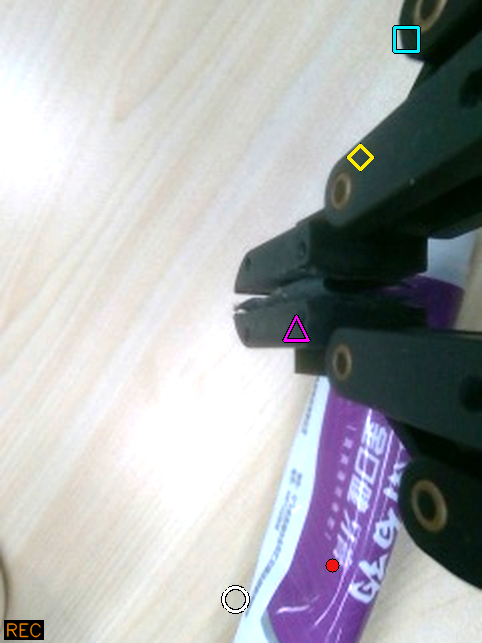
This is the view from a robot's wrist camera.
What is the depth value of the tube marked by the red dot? ~12.0 centimetres.
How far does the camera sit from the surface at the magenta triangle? ~8.0 centimetres.
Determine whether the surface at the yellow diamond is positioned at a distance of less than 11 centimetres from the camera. Yes.
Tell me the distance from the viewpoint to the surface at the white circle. ~15.0 centimetres.
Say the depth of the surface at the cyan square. ~5.9 centimetres.
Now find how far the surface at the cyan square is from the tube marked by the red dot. ~12.3 centimetres.
